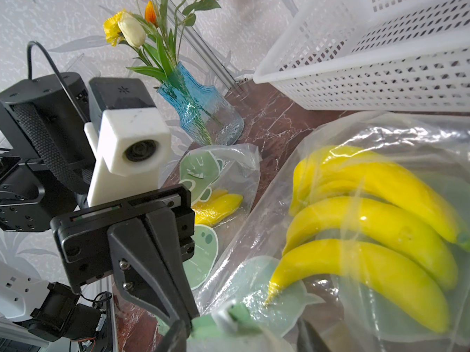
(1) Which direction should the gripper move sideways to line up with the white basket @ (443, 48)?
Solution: Right.
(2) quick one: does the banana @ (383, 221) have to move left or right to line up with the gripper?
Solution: Left.
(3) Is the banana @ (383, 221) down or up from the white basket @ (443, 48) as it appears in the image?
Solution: Down.
